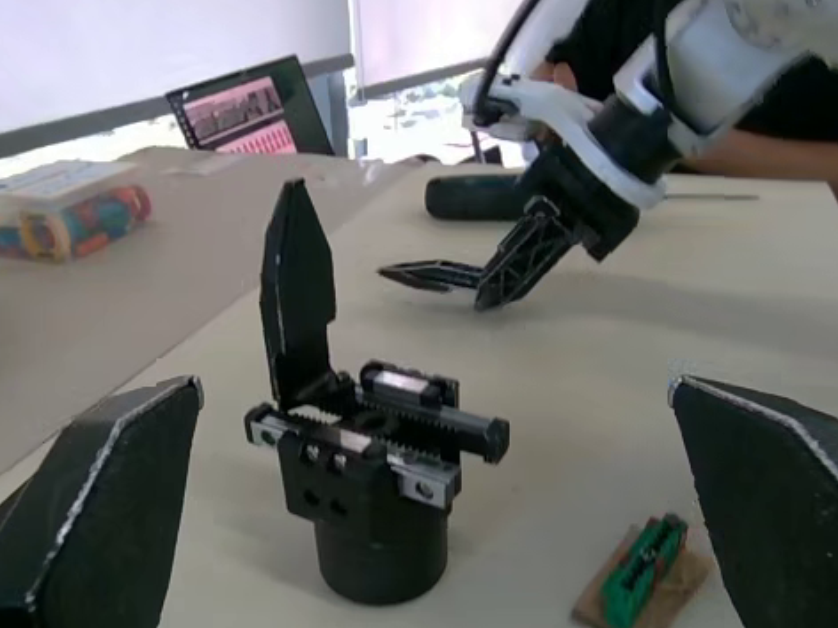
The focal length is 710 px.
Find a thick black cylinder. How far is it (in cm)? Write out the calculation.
Position in the image: (389, 572)
Endpoints: (320, 566), (445, 555)
Span in the image = √((445 − 320)² + (566 − 555)²) = 125 px
Actual span ≈ 4.3 cm
Depth = focal length × actual span / span in the image = 710 × 4.3 / 125 = 24.4 cm
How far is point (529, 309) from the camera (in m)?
0.424
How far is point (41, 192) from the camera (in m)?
0.545
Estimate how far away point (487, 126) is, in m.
0.378
